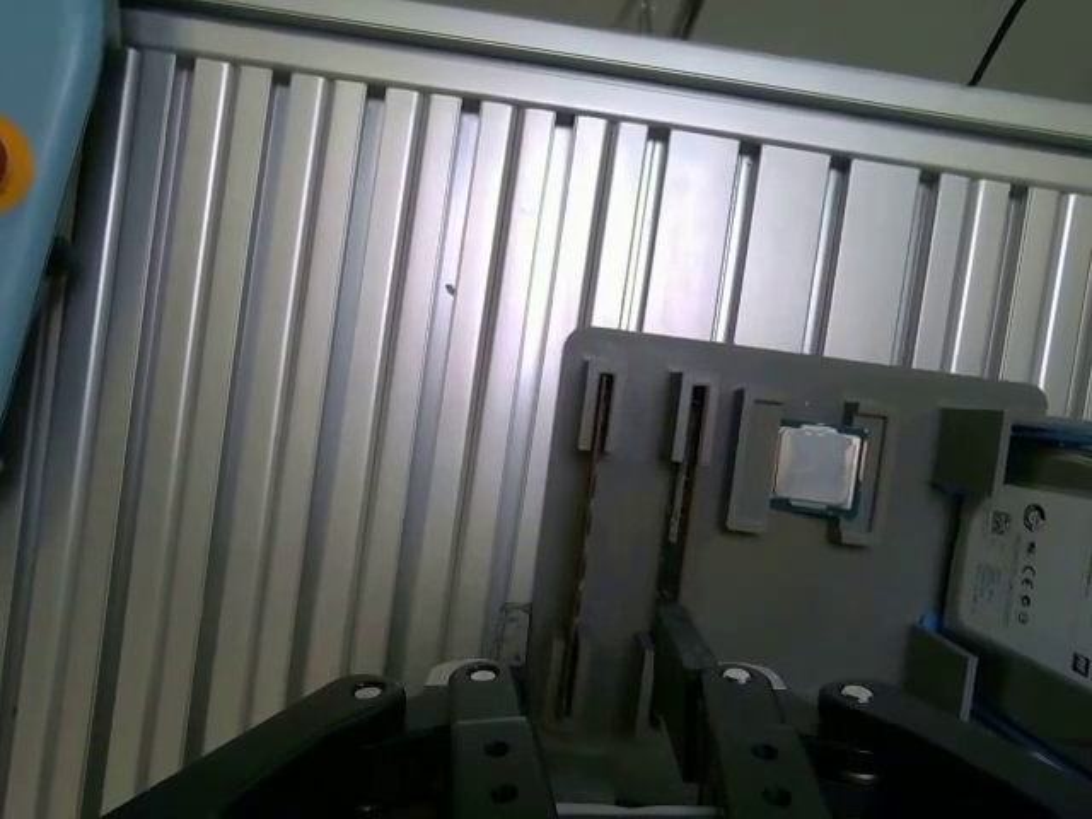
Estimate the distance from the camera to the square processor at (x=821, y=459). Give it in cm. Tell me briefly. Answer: About 27.0 centimetres from the camera.
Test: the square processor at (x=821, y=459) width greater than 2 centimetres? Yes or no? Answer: yes
